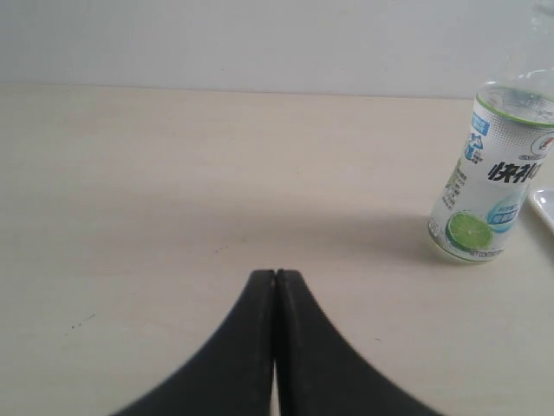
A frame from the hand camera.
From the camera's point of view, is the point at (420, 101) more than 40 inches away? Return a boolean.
False

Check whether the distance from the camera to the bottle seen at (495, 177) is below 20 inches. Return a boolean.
True

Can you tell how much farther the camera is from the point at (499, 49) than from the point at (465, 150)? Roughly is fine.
Roughly 11 inches farther from the camera.

